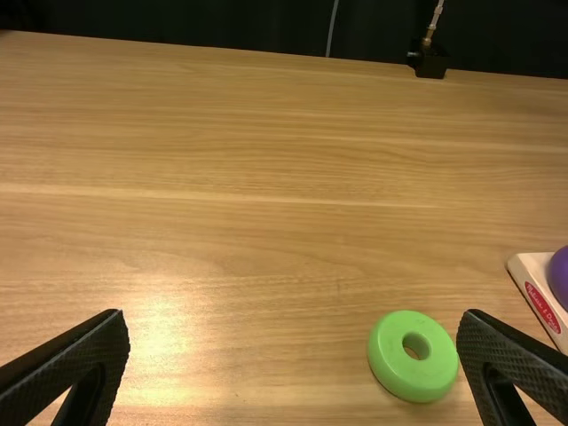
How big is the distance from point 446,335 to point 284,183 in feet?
0.607

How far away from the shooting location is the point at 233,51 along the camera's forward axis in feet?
1.792

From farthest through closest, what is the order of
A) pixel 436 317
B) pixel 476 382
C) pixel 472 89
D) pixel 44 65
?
1. pixel 472 89
2. pixel 44 65
3. pixel 436 317
4. pixel 476 382

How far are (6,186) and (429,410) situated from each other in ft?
1.168

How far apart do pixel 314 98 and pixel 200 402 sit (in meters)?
0.379

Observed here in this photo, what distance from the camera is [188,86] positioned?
449mm

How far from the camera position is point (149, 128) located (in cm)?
37.1

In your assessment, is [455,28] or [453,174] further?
[455,28]

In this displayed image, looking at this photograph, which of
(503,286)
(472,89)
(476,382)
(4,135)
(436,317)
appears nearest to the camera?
(476,382)

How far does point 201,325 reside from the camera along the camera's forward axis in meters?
0.219

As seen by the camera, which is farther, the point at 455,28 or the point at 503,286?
the point at 455,28

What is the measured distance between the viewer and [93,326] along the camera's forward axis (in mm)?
72

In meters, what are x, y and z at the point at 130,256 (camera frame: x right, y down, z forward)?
(-0.113, 0.033, 0.251)

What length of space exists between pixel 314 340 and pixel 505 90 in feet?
1.760

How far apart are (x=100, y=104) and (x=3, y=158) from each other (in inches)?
4.74

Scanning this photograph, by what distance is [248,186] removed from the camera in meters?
0.319

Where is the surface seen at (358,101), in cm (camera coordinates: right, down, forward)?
(9.5, -14.7, 46.6)

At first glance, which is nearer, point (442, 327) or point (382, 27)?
point (442, 327)

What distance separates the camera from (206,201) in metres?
0.300

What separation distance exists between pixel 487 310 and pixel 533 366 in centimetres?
21.7

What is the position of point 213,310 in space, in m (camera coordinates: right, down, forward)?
(-0.048, 0.065, 0.228)

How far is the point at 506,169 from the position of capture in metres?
0.384

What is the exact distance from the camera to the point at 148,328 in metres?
0.214
